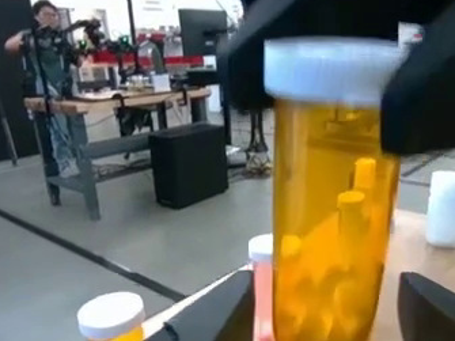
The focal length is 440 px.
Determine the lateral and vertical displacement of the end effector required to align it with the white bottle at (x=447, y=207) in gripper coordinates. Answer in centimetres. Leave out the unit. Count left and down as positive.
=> [-11.8, 6.4]
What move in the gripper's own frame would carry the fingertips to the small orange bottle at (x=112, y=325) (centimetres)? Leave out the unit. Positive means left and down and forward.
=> [8.4, 4.6, 5.5]
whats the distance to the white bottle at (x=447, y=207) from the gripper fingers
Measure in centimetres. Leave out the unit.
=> 29.1
